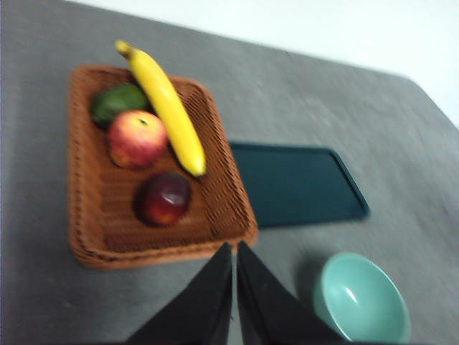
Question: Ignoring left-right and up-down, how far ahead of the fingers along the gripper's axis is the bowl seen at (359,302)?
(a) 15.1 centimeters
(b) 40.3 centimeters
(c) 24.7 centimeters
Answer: c

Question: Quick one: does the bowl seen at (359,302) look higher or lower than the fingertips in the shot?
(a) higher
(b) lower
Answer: b

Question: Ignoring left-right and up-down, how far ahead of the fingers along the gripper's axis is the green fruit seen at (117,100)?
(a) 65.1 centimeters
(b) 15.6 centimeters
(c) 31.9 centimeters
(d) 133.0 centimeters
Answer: c

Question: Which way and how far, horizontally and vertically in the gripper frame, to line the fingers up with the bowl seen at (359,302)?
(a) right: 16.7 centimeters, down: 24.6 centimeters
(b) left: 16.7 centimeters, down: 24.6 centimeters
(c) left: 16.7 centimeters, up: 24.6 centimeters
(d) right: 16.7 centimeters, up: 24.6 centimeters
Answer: a

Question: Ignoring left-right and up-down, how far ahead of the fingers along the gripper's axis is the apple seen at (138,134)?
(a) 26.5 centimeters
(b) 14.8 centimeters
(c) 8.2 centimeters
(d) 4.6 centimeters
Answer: a

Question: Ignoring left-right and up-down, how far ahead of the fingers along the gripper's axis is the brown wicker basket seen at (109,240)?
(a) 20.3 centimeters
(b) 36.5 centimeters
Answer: a

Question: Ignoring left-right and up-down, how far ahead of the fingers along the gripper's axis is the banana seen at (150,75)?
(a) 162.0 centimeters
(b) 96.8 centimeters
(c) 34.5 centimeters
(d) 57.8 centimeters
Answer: c

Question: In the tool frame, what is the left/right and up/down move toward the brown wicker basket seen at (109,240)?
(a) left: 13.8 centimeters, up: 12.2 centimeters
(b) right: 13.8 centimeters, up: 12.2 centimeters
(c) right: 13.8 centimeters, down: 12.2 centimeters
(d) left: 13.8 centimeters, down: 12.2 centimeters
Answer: d

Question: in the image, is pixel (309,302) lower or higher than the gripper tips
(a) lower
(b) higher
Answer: a

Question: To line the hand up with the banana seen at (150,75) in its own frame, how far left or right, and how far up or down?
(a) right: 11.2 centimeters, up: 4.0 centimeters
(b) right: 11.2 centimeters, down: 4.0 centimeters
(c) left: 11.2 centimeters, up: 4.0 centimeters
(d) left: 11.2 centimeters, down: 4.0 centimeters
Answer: c

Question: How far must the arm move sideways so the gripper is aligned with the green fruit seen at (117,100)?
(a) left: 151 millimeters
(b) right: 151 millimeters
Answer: a

